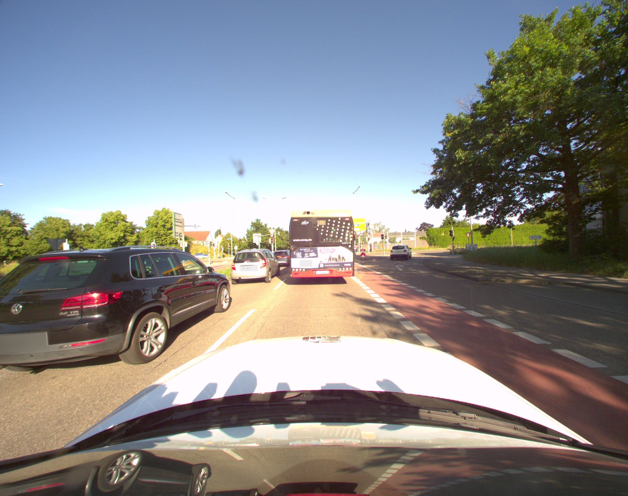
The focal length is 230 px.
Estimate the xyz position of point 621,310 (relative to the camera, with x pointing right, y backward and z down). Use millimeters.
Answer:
(6786, -5258, 1422)

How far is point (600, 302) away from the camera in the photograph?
5.95 m

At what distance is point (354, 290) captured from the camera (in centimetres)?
834

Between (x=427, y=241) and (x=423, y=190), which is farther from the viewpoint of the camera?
(x=427, y=241)

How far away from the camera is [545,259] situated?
11.8 meters

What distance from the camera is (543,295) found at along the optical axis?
704 cm

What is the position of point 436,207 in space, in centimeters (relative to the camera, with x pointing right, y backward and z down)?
(725, -1442, -237)

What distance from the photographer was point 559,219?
14.3 meters

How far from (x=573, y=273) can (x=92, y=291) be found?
15.2 meters

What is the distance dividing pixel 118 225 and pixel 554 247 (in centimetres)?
7476

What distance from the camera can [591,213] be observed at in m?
15.3

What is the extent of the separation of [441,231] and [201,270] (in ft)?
231

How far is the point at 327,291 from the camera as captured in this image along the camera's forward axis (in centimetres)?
818

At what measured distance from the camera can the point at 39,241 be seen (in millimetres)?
51509

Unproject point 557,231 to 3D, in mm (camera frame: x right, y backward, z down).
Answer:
(14263, -14024, -907)

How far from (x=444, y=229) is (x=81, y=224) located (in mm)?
95327

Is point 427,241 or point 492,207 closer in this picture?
point 492,207

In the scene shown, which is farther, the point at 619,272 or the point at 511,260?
the point at 511,260

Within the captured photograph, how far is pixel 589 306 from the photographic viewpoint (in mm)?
5771

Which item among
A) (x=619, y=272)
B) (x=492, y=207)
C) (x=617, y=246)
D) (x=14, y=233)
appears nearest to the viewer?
(x=619, y=272)

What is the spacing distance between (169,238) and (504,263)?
63.0m

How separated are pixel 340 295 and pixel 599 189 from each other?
58.9 ft

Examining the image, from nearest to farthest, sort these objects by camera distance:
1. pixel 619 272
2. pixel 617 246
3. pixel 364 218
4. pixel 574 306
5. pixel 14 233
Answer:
1. pixel 574 306
2. pixel 619 272
3. pixel 617 246
4. pixel 364 218
5. pixel 14 233
